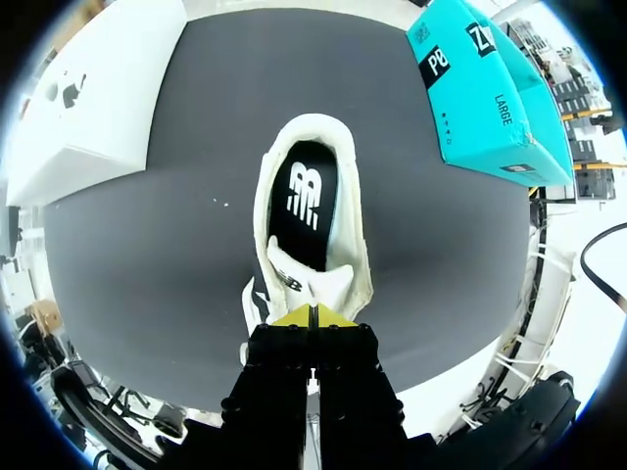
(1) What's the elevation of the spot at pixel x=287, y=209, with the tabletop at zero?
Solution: 4 centimetres
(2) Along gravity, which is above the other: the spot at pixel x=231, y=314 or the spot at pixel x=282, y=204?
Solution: the spot at pixel x=282, y=204
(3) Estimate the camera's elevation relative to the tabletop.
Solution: 23 centimetres
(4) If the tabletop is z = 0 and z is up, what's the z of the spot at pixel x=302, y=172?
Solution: 4 centimetres
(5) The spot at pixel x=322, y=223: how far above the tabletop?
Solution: 4 centimetres
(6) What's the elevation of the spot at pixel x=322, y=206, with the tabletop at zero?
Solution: 4 centimetres
